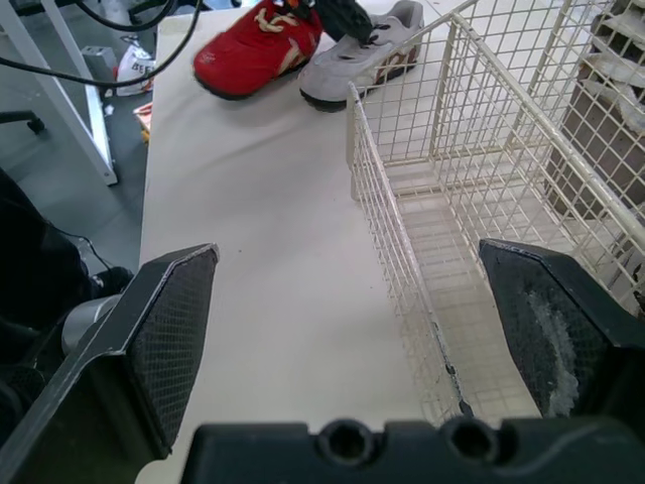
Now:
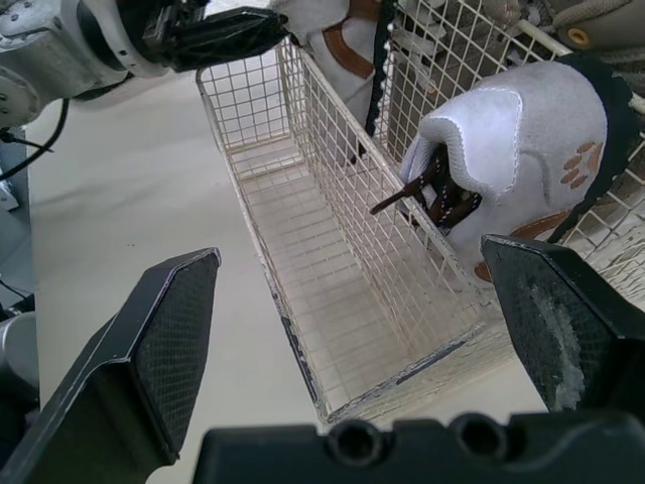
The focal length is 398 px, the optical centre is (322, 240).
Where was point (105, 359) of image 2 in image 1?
on the gripper
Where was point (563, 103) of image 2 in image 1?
out of view
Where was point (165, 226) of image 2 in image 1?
[277, 239]
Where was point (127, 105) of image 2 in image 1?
[247, 107]
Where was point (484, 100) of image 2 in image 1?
out of view
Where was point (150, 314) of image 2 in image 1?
on the gripper
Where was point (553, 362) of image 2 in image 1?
on the gripper
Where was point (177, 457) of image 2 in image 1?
on the gripper
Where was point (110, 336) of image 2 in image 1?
on the gripper
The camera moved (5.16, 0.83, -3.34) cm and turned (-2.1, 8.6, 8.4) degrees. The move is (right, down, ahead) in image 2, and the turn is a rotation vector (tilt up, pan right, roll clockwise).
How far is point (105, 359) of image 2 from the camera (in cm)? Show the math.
Match in image 1: it moves with the camera, so can't triangulate
Depth by eye ≈ 5.8 cm
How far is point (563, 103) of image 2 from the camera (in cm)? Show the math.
Match in image 1: out of view, so can't triangulate
Depth by eye ≈ 12.7 cm
